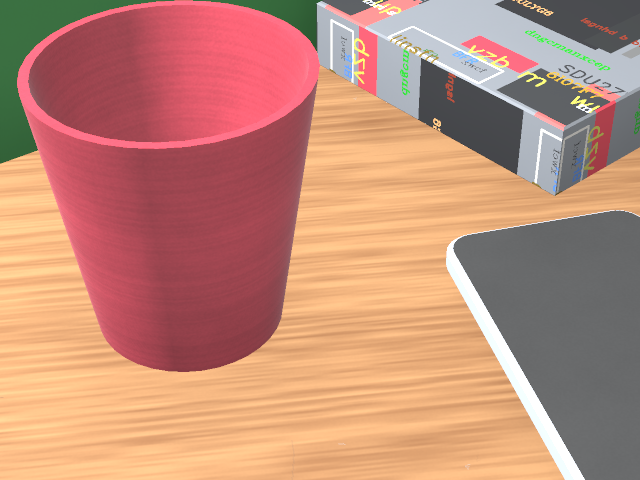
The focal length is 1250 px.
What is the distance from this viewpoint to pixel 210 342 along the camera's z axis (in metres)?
0.37

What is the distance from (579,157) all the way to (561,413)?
0.417ft

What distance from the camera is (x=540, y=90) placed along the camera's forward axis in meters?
0.45

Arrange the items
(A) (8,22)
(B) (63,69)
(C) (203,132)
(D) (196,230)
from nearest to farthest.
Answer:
1. (D) (196,230)
2. (B) (63,69)
3. (C) (203,132)
4. (A) (8,22)

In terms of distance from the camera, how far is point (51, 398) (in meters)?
0.37

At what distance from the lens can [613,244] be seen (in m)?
0.41

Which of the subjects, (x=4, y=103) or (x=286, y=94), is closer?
(x=286, y=94)

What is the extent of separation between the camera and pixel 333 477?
1.128ft

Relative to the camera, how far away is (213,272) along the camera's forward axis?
35.0cm

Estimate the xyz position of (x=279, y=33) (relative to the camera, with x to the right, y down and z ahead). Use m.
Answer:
(-0.012, -0.061, 0.369)

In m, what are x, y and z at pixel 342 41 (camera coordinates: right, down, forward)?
(0.009, -0.081, 0.509)

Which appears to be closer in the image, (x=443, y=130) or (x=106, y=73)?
(x=106, y=73)

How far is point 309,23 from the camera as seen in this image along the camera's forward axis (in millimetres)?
529

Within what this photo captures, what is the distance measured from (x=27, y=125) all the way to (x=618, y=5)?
0.24m

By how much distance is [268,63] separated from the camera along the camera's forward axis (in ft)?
1.24

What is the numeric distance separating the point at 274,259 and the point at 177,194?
4.8 centimetres

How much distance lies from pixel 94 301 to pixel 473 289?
11.8 centimetres
